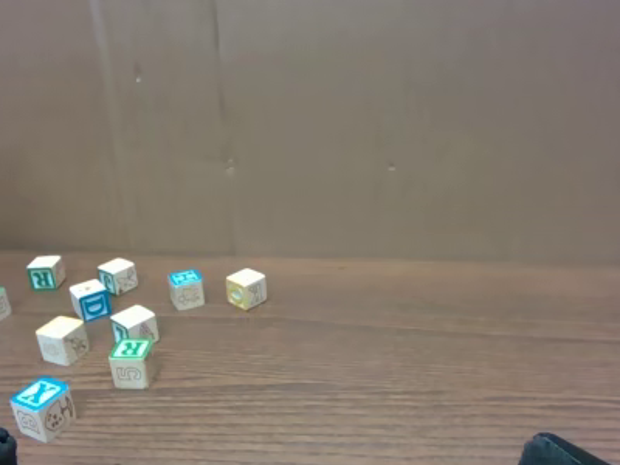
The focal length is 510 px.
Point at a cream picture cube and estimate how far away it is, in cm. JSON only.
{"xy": [62, 338], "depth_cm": 43.3}
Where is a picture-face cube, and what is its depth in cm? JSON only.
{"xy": [132, 369], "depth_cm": 40.4}
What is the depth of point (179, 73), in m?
0.570
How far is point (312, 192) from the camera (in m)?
0.605
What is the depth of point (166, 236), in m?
0.664
